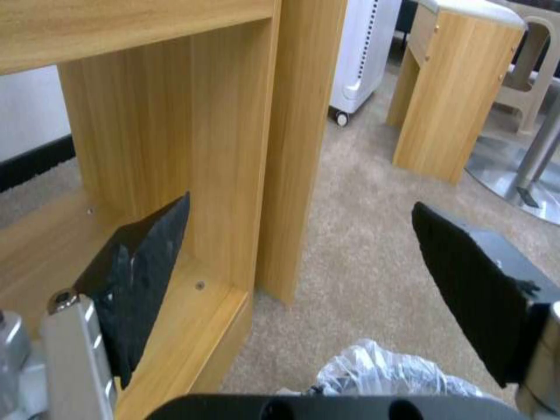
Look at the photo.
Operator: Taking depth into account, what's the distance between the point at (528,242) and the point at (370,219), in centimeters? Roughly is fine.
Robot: I'd say 49 cm.
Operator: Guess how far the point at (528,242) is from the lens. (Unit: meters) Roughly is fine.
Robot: I'd estimate 0.84 m.
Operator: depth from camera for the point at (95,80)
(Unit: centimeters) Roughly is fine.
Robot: Around 46 cm.
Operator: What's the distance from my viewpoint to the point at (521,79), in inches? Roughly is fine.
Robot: I'd say 60 in.
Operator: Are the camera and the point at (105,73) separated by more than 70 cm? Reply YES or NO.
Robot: NO
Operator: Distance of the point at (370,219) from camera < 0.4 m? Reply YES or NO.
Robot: NO
